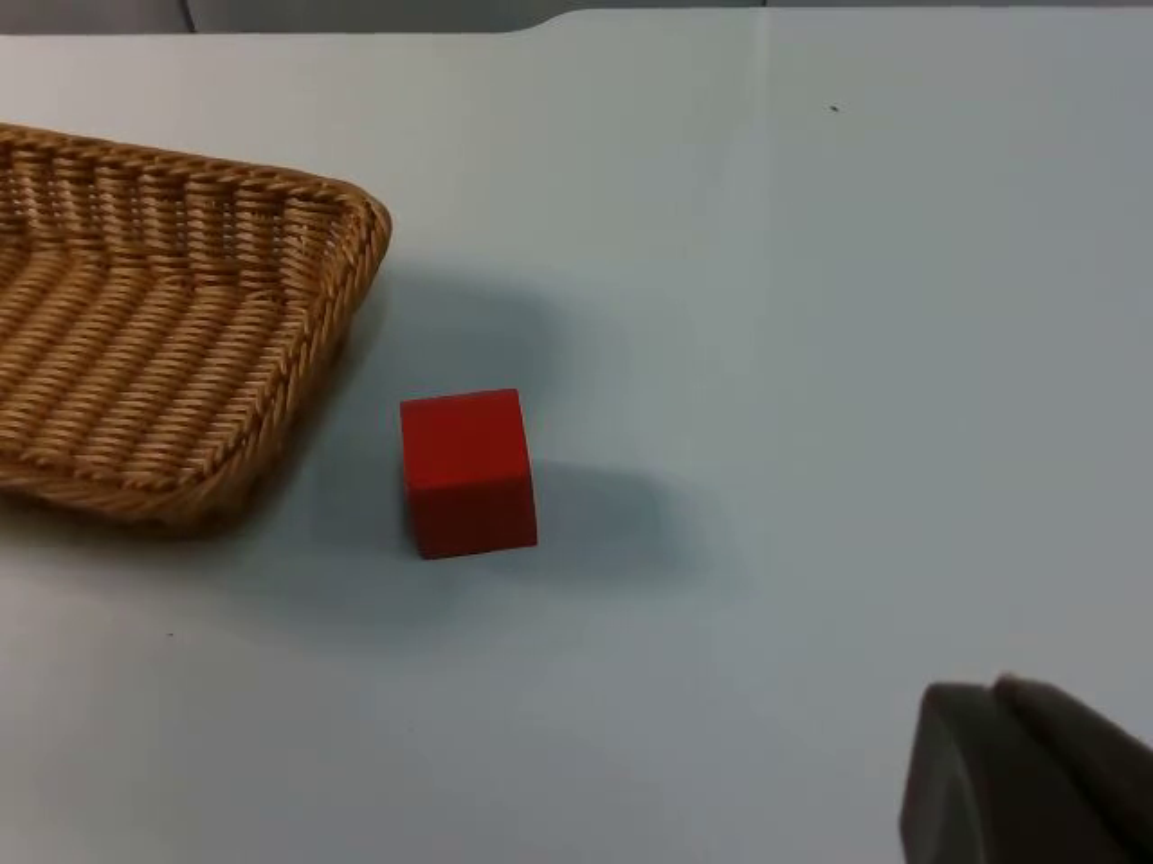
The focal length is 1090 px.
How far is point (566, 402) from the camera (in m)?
0.513
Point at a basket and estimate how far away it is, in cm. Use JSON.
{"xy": [182, 292], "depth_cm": 55.2}
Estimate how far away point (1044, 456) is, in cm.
48.4
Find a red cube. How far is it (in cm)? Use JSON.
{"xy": [465, 449], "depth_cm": 43.4}
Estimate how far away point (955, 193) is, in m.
0.601
